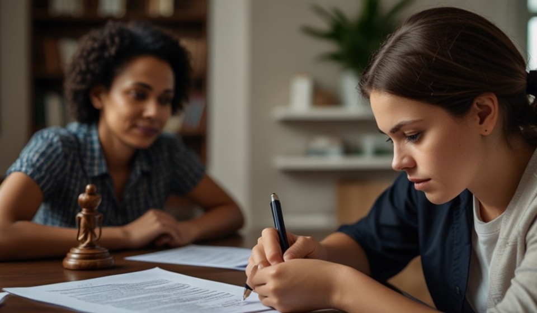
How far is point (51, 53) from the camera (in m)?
3.963
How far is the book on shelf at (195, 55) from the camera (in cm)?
405.9
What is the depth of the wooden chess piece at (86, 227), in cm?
116.1
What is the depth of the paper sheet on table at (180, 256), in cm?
130.2
